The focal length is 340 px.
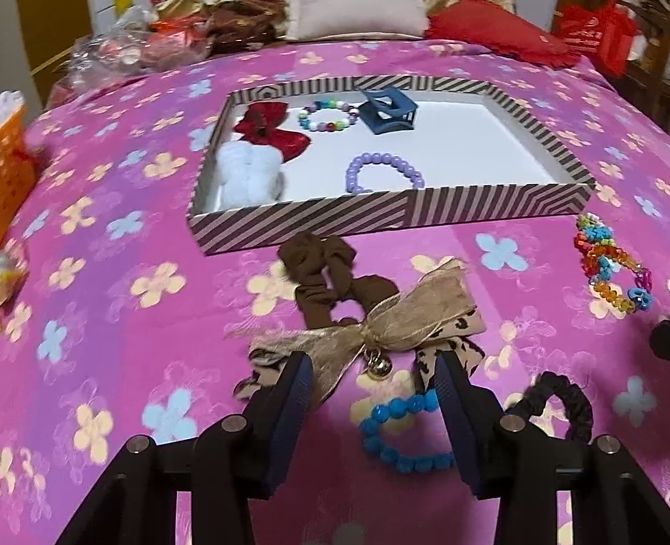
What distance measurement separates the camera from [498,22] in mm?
608

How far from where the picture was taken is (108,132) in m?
0.393

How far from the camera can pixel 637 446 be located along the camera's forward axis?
121 millimetres

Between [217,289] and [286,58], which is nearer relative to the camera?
[217,289]

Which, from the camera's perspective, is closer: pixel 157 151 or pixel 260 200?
pixel 260 200

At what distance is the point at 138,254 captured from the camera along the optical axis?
237mm

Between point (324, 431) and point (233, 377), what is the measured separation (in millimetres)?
59

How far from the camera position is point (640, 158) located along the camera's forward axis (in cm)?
32.9

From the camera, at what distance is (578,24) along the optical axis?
0.784 metres

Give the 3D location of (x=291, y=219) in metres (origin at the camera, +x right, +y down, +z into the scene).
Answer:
(-0.028, -0.034, 0.214)

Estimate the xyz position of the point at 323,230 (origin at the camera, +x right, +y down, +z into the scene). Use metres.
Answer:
(-0.008, -0.028, 0.226)

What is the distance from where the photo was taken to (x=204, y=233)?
212mm

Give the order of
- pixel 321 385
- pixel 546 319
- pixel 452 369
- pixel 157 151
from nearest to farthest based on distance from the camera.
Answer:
pixel 452 369, pixel 321 385, pixel 546 319, pixel 157 151

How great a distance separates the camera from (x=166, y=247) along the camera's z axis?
240 mm

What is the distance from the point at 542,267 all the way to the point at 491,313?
0.212ft

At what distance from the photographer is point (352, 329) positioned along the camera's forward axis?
0.161 m

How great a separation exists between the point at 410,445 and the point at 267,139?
274 millimetres

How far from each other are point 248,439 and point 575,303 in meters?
0.223

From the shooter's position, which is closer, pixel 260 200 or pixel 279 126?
pixel 260 200

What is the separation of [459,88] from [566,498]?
0.434m

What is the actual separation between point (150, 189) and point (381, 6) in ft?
2.680

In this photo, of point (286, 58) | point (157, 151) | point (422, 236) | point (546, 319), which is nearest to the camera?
point (546, 319)

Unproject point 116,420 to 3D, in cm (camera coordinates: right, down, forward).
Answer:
(-13.5, 8.7, 15.7)
